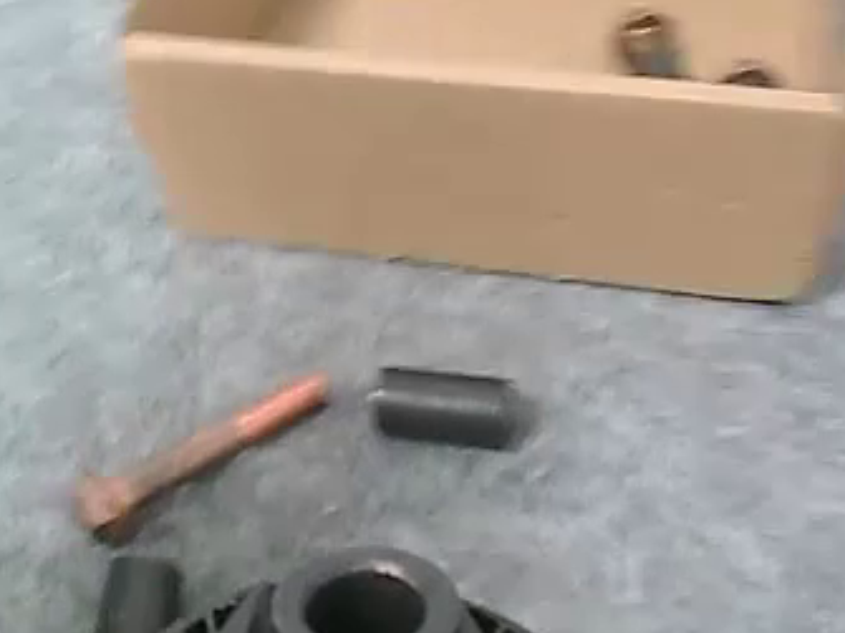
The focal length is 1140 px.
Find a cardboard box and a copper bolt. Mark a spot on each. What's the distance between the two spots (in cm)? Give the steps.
Cardboard box: at (435, 94), depth ≈ 28.2 cm
Copper bolt: at (109, 500), depth ≈ 27.5 cm
Gap in the image plane ≈ 12.7 cm
Depth gap = 28.2 - 27.5 = 0.7 cm
Total distance = √(gap in the image plane² + depth gap²) = √(12.7² + 0.7²) = 12.7 cm
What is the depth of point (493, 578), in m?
0.27
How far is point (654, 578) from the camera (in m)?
0.27
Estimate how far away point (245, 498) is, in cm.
29.0
